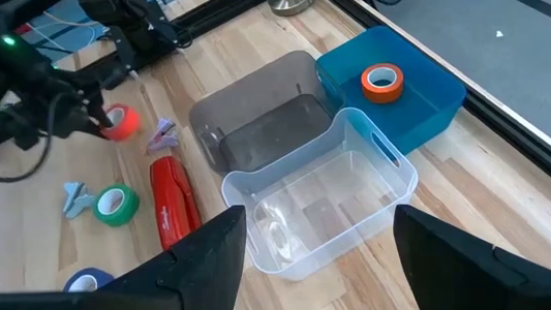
Q: Reading this photo left to right like a line of text, which comes first, the orange roll at <383, 79> or the red tape roll at <125, 118>?
A: the red tape roll
Q: Would light from a torch held at the red tape roll at <125, 118> have to travel left or right across the picture to reach the orange roll at <383, 79>?
A: right
